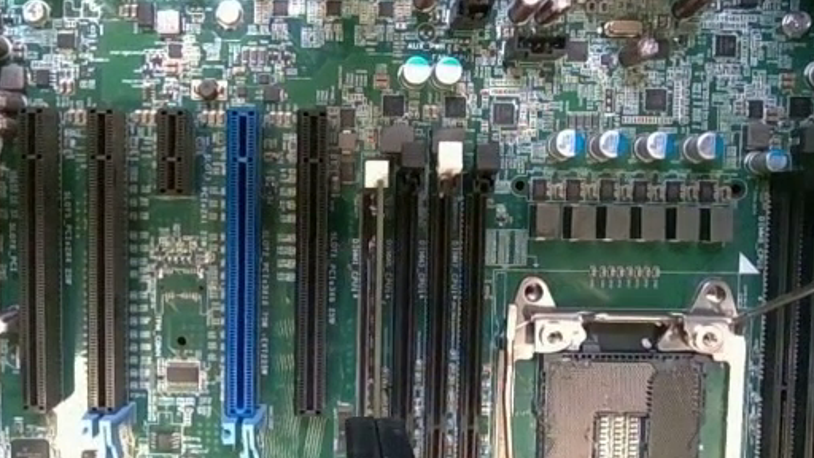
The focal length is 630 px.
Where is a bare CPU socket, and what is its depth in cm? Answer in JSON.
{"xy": [622, 414], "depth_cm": 19.0}
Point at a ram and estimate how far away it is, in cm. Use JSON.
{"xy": [371, 304], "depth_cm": 18.9}
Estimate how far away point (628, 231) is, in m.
0.184
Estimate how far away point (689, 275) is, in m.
0.189
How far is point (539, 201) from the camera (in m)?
0.189
